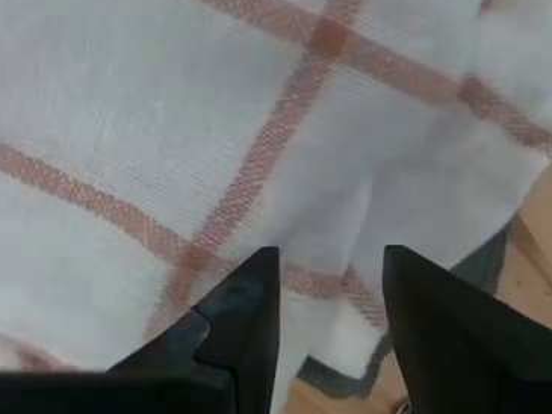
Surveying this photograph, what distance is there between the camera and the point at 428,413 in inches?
3.23

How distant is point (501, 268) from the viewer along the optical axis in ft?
0.626

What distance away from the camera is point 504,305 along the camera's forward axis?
7.5 cm

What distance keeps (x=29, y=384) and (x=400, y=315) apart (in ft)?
0.237

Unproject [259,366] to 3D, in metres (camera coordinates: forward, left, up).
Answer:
(0.075, 0.002, -0.024)

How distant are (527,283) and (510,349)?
153 mm

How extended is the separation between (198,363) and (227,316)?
13 millimetres

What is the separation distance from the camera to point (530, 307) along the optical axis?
0.200 metres

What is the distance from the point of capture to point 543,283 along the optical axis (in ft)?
0.639

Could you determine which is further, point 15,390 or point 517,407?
point 517,407

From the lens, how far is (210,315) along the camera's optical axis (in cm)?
7.1

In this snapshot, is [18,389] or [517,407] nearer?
[18,389]

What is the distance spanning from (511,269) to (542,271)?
1.2cm

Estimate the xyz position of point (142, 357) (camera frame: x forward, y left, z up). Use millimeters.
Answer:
(61, 16, -18)

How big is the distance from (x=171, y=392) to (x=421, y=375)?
61 millimetres

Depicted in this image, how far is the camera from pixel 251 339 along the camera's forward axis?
0.220 feet

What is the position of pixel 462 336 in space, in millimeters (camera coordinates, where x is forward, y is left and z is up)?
(69, -27, -18)

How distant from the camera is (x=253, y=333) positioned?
0.221 feet

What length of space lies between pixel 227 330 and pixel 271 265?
0.027 metres

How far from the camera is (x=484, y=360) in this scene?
63 millimetres
